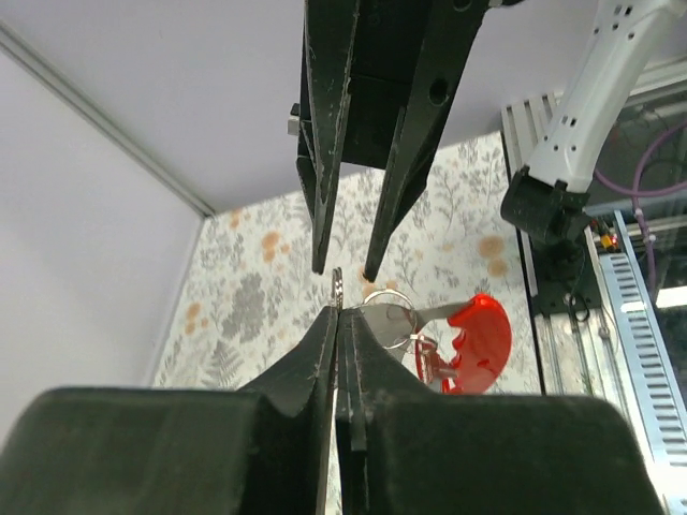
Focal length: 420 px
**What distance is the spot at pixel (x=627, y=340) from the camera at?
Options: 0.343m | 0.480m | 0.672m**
0.480m

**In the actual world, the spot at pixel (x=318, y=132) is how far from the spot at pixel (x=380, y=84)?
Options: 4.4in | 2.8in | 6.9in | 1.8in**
1.8in

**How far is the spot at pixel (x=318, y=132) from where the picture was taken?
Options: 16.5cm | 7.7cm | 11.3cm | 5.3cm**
16.5cm

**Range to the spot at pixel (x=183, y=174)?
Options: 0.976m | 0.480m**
0.976m

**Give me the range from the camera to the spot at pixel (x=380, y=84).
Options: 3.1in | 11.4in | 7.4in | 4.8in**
7.4in

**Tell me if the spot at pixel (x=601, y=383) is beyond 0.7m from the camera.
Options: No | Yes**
No

